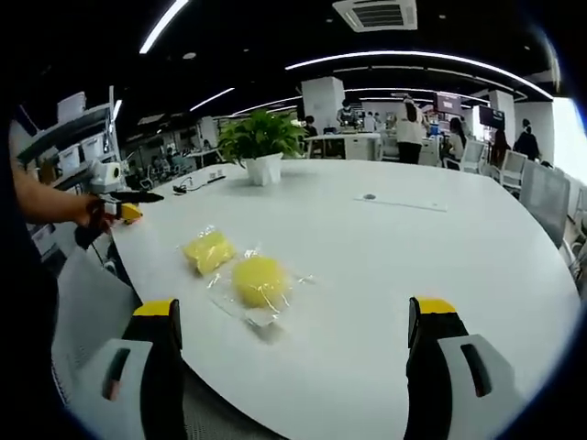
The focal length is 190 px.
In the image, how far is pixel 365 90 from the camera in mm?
5145

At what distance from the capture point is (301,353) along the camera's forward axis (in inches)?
7.40

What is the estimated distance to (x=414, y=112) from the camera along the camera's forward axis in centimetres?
188.6

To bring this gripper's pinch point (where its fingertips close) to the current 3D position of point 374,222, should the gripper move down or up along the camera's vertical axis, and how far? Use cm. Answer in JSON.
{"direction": "up", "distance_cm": 4.1}

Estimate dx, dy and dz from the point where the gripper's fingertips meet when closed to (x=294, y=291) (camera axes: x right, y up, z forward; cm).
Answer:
(-1.2, -6.1, 15.4)

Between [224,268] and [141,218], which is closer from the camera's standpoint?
[224,268]

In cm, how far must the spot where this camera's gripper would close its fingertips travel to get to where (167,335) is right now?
9.6

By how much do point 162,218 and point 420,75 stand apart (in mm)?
6421

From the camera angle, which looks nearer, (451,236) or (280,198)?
(451,236)

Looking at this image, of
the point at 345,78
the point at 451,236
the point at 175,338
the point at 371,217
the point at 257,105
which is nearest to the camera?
the point at 175,338

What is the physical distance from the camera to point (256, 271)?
283 millimetres

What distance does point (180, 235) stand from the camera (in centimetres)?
50.1

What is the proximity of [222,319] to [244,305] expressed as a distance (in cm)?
4.2

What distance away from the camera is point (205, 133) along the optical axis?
215.89 inches

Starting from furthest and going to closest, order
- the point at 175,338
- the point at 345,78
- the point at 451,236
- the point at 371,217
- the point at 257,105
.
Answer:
the point at 257,105 → the point at 345,78 → the point at 371,217 → the point at 451,236 → the point at 175,338

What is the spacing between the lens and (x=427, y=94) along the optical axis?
4.187 meters

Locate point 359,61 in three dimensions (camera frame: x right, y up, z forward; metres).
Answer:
(1.611, 3.837, 3.457)

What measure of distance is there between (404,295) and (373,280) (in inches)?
2.27

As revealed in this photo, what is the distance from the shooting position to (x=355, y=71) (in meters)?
4.179

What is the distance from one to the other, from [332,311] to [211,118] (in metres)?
7.418

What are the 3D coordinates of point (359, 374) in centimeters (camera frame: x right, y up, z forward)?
(7.1, -17.3, 14.9)

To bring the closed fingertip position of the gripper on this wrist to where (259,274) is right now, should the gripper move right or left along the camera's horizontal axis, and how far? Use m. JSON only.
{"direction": "left", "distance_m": 0.065}

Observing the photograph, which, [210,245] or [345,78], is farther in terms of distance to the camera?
[345,78]

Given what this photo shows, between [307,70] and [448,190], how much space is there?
5.339 meters

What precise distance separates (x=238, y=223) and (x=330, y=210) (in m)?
0.255

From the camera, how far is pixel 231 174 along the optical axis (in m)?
1.152

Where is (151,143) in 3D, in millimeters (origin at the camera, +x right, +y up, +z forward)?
(-4516, 2301, 4547)
